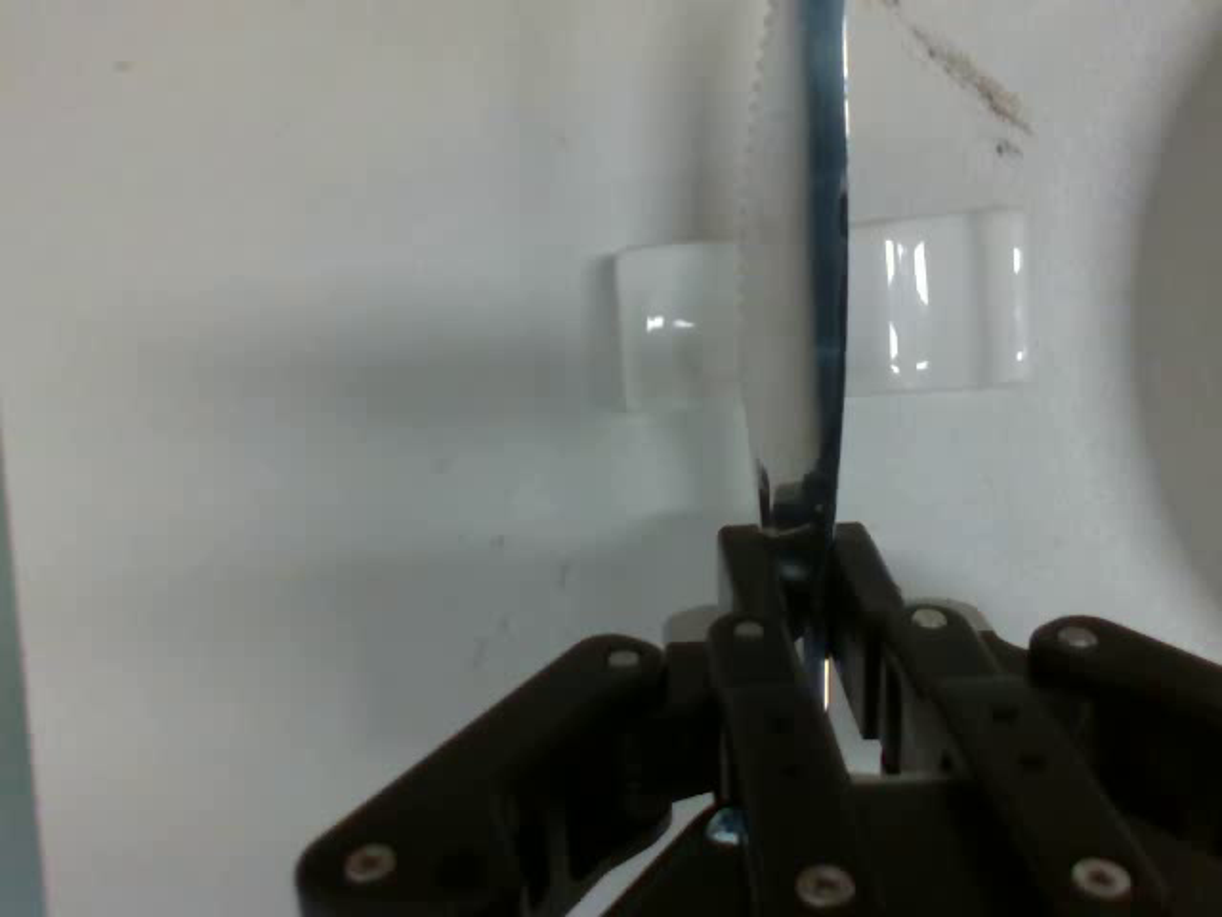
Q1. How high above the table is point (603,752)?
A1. 0.099 meters

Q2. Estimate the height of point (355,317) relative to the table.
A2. 0.000 meters

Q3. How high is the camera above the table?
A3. 0.227 meters

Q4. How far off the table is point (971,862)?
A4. 0.123 meters

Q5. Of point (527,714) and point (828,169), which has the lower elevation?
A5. Point (828,169)

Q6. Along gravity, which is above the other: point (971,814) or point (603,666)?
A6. Point (971,814)

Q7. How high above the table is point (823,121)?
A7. 0.068 meters

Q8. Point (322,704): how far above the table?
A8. 0.000 meters

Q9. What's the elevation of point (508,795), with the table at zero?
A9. 0.117 meters

